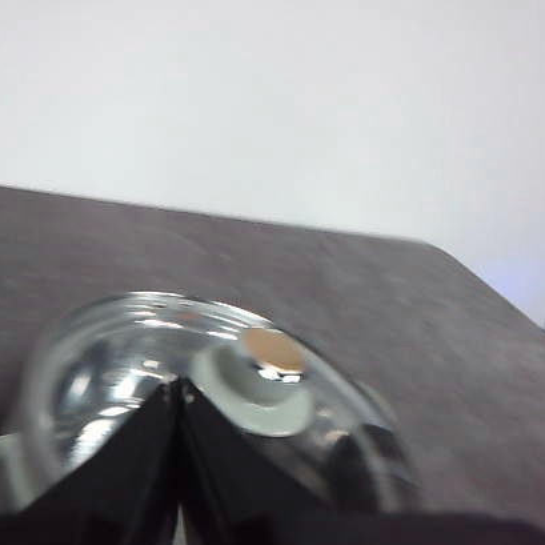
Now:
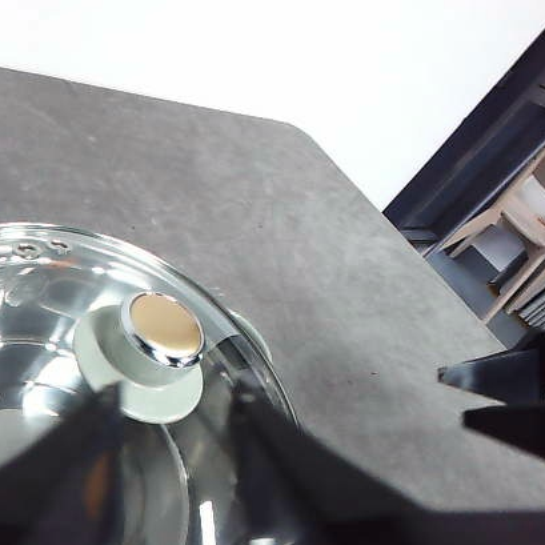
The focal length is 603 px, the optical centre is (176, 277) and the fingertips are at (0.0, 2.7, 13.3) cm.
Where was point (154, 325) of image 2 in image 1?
[262, 349]
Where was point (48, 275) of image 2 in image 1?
[176, 335]
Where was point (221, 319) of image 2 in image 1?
[335, 376]
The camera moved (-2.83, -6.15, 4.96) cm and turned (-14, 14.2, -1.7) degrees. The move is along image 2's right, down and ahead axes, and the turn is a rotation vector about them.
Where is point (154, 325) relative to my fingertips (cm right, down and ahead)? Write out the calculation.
In image 1: (262, 349)
Lens distortion: small
Without the rotation = (262, 349) rotated by (14, -14.2, 1.7) degrees = (111, 200)
Parallax in y = 200 − 325 = -125 px
Pixels from centre = 200 − 277 = -77 px
Depth = (focal length × move down − pixels from centre × move ahead) ÷ parallax = (603 × (-6.15) − (-77) × 4.96) ÷ (-125) = (-3708.45 − (-381.92)) ÷ (-125) = -3326.53 ÷ (-125) = 26.6 cm
Right of the camera = (x − centre x) × depth ÷ focal length = (154 − 176) × 26.6 ÷ 603 = -1.0 cm
Down from the camera = (y − centre y) × depth ÷ focal length = (325 − 277) × 26.6 ÷ 603 = 2.1 cm
Offset = (right, down, depth) − fingertips = (-1.0, 2.1, 26.6) − (0.0, 2.7, 13.3) = (-1.0, -0.6, 13.3) cm
Between the fingers? no
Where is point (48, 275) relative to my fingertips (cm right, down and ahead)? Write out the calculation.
In image 1: (176, 335)
Lens distortion: small
Without the rotation = (176, 335) rotated by (14, -14.2, 1.7) degrees = (23, 183)
Parallax in y = 183 − 275 = -92 px
Pixels from centre = 183 − 277 = -94 px
Depth = (focal length × move down − pixels from centre × move ahead) ÷ parallax = (603 × (-6.15) − (-94) × 4.96) ÷ (-92) = (-3708.45 − (-466.24)) ÷ (-92) = -3242.21 ÷ (-92) = 35.2 cm
Right of the camera = (x − centre x) × depth ÷ focal length = (48 − 176) × 35.2 ÷ 603 = -7.5 cm
Down from the camera = (y − centre y) × depth ÷ focal length = (275 − 277) × 35.2 ÷ 603 = -0.1 cm
Offset = (right, down, depth) − fingertips = (-7.5, -0.1, 35.2) − (0.0, 2.7, 13.3) = (-7.5, -2.8, 21.9) cm
Between the fingers? no
